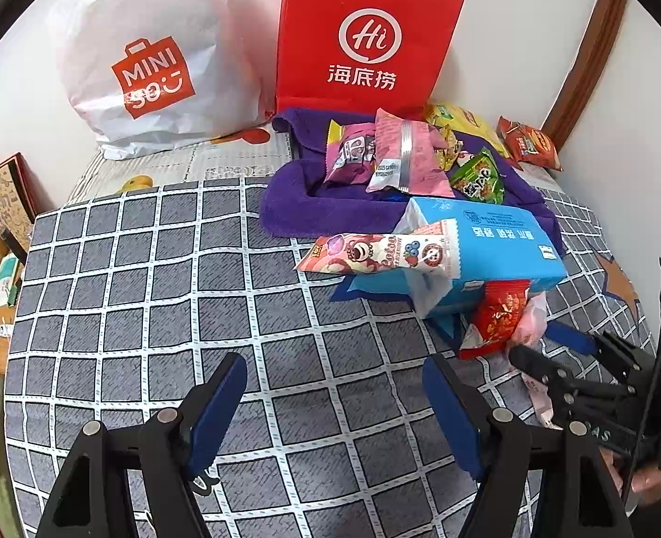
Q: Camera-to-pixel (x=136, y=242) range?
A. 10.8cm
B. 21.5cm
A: B
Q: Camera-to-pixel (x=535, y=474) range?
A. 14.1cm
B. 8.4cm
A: A
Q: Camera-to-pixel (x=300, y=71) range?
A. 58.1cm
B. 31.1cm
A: B
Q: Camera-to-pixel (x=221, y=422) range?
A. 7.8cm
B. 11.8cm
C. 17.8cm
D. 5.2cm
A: A
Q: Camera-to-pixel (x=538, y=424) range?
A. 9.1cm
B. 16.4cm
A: B
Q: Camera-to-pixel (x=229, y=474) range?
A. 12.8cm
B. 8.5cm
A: A
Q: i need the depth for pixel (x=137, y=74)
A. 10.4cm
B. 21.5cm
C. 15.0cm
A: B
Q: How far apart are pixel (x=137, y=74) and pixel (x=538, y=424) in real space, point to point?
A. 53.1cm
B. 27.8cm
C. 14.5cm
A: A
